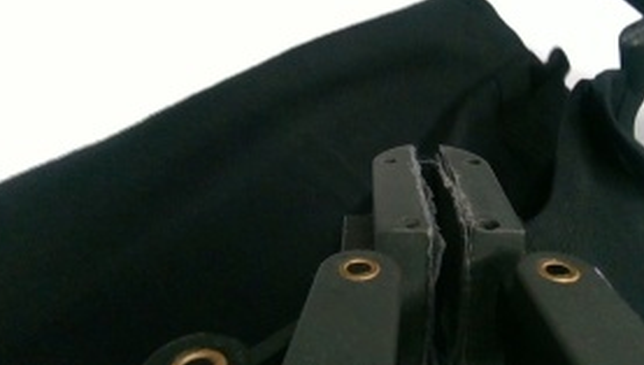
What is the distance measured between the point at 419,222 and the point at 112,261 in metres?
0.11

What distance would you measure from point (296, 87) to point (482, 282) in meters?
0.16

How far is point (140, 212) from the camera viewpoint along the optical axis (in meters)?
0.17

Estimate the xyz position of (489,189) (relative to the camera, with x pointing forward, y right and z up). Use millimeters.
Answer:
(90, 31, -1)

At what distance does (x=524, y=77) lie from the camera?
290 mm

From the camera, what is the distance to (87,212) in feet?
0.55

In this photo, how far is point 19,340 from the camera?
14.3 centimetres

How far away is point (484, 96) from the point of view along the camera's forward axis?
10.47 inches

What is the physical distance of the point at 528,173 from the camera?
0.24 metres

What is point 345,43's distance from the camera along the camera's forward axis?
256 millimetres

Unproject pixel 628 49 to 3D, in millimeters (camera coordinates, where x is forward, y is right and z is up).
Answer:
(198, 131, 56)

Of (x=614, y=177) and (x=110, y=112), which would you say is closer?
(x=110, y=112)

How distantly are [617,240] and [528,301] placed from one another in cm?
20.3

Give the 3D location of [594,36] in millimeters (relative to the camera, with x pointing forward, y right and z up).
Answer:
(379, 220, 118)

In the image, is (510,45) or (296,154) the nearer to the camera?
(296,154)

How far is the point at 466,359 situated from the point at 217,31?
19.8 cm

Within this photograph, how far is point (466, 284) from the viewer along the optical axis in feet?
0.26

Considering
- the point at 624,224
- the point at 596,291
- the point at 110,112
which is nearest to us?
the point at 596,291

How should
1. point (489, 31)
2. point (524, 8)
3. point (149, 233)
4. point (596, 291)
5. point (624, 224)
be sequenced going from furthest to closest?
1. point (524, 8)
2. point (489, 31)
3. point (624, 224)
4. point (149, 233)
5. point (596, 291)

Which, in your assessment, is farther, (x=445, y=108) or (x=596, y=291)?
(x=445, y=108)

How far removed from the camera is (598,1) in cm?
42.3

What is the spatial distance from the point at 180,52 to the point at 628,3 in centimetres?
45.4

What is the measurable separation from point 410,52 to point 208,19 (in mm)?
107
